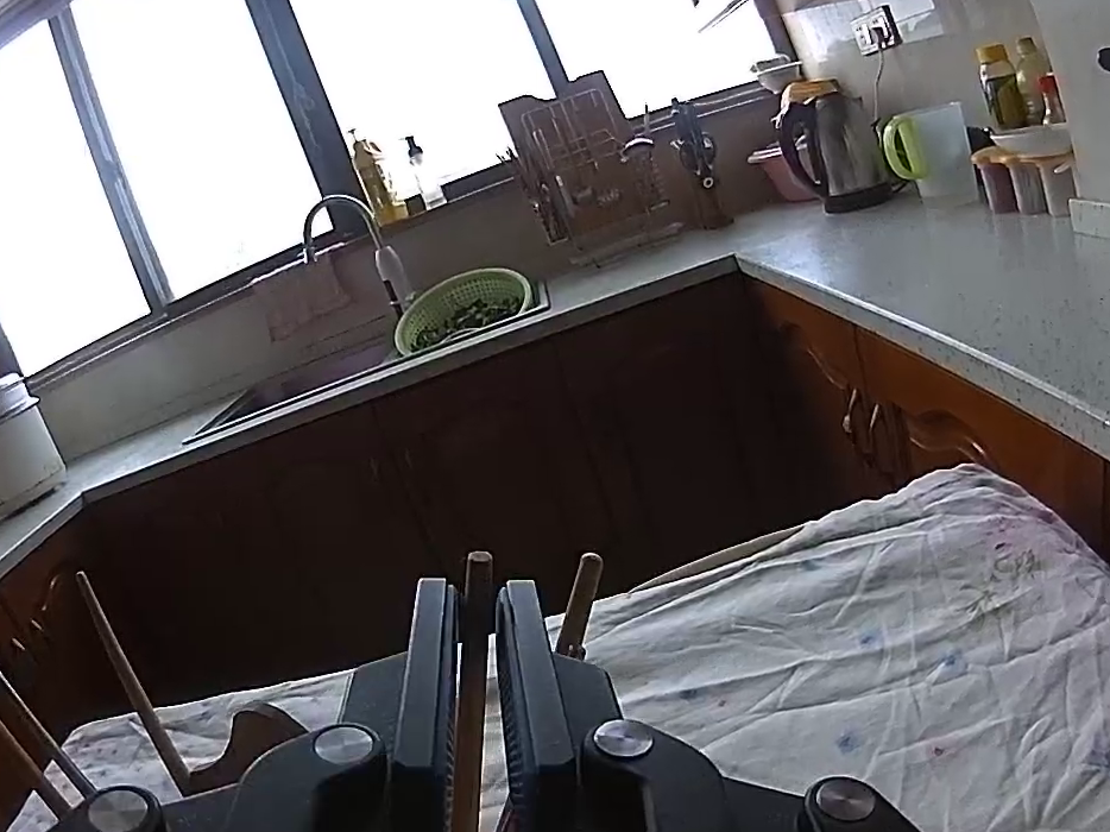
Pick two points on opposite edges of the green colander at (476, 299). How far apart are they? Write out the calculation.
Physical size ≈ 30.6 cm
Endpoints: (395, 330), (527, 280)
Apparent size = √((527 - 395)² + (330 - 280)²) = 141 px
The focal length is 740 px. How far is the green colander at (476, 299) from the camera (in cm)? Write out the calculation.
Distance from the camera = focal length · physical size / apparent size = 740 · 30.6 / 141 = 160.6 cm
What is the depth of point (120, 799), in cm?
6.3
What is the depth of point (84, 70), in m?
1.91
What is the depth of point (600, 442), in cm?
132.0
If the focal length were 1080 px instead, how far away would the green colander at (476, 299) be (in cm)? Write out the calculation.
Distance from the camera = focal length · physical size / apparent size = 1080 · 30.6 / 141 = 234.4 cm
